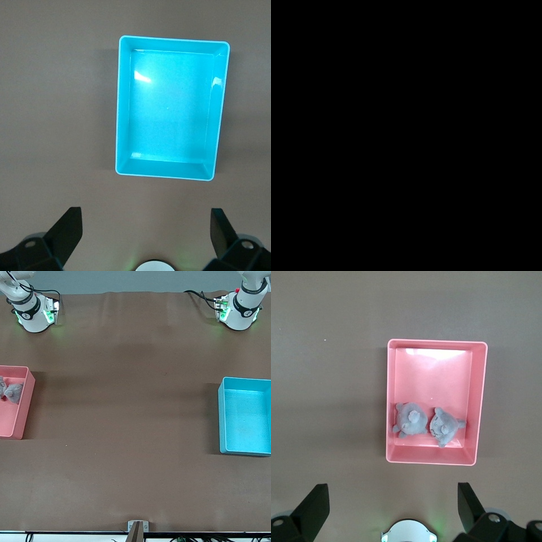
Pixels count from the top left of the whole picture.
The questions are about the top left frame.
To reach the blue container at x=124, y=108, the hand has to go left.
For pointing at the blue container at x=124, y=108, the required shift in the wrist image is up.
